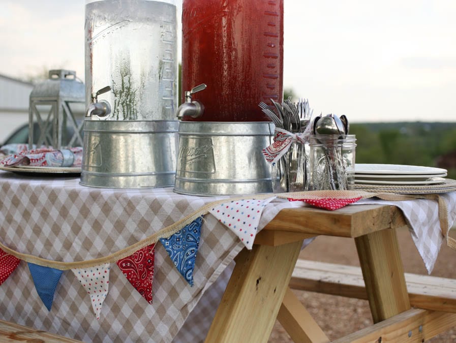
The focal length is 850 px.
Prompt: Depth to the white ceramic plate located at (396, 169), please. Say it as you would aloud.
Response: six feet

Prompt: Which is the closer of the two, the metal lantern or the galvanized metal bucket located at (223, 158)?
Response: the galvanized metal bucket

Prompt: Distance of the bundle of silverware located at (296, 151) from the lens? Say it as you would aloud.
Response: six feet

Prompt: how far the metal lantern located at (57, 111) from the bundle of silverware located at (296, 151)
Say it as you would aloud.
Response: three feet

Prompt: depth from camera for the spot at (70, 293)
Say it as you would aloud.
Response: seven feet

